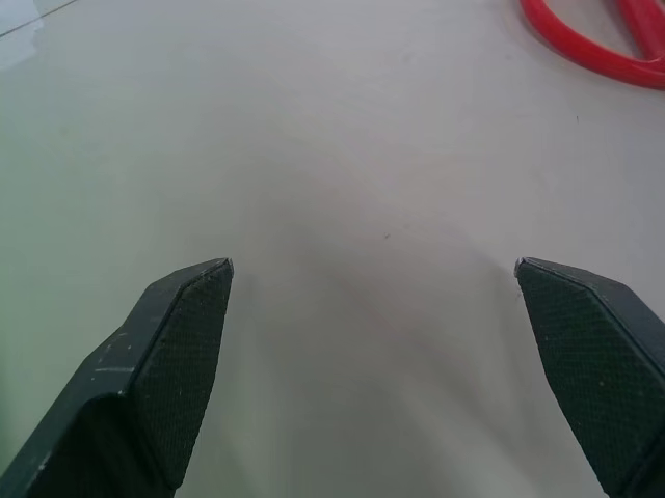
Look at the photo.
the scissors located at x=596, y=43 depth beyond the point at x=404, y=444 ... 0.045 m
